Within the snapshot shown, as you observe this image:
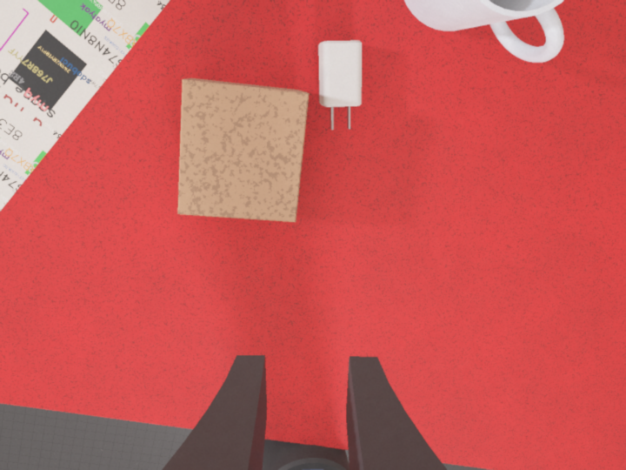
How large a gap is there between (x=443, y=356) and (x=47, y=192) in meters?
0.359

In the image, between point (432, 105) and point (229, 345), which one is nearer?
point (432, 105)

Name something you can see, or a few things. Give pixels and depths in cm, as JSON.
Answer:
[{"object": "charger", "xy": [340, 76], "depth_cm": 35.7}, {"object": "box", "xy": [241, 150], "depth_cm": 32.6}]

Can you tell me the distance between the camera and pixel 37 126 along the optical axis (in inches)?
14.38

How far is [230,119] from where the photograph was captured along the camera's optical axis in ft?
1.047

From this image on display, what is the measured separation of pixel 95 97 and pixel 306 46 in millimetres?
155

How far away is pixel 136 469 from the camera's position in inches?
48.37

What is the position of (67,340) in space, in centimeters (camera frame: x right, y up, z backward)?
(-19.9, -8.6, -41.7)

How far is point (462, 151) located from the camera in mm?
414

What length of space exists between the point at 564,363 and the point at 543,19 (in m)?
0.329

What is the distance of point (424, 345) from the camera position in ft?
1.524

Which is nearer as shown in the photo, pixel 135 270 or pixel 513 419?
pixel 135 270

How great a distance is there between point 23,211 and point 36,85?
92 millimetres

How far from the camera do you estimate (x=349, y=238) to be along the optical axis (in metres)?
0.424

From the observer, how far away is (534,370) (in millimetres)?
489

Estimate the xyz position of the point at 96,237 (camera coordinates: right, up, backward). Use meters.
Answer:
(-0.166, -0.002, -0.395)

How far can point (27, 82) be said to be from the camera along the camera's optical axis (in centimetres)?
35.6

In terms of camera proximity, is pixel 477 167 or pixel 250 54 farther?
pixel 477 167
